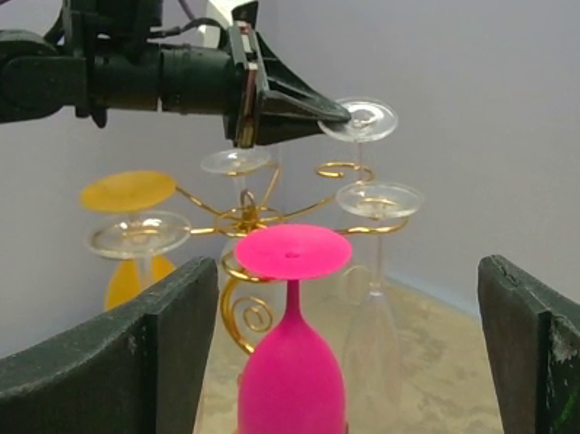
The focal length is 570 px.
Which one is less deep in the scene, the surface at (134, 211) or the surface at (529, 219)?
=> The surface at (134, 211)
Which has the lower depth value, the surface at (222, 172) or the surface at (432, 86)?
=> The surface at (222, 172)
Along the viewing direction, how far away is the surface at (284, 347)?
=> 38.9 cm
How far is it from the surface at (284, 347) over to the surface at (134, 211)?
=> 15.8 cm
